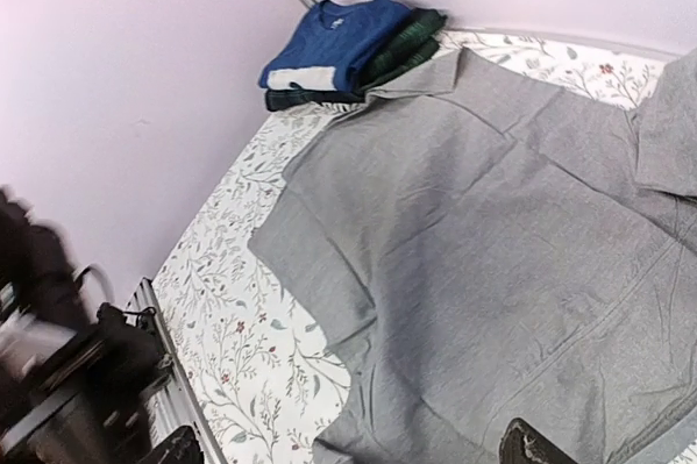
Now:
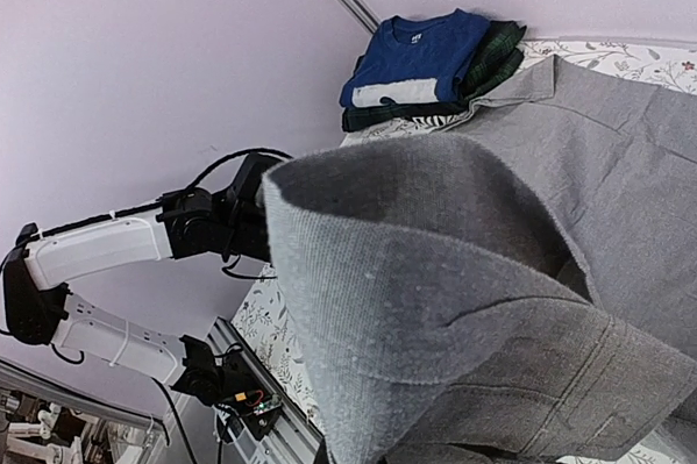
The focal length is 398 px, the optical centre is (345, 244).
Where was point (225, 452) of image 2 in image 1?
hidden
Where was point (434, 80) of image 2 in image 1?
[333, 69]
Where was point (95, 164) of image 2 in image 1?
[36, 134]
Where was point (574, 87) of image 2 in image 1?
[475, 83]
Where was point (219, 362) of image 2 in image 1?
[133, 320]
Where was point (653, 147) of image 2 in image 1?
[533, 155]
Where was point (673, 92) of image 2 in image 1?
[577, 96]
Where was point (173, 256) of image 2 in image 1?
moved
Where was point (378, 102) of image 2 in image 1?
[288, 87]
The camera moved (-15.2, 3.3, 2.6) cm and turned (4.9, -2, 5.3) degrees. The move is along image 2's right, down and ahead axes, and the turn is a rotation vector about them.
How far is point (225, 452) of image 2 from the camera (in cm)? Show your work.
Same point in image 1: hidden, so can't triangulate
Depth ≈ 60.4 cm
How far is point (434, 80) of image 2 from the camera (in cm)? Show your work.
Same point in image 1: (333, 69)
Lens distortion: too large to triangulate
Depth ≈ 54.3 cm
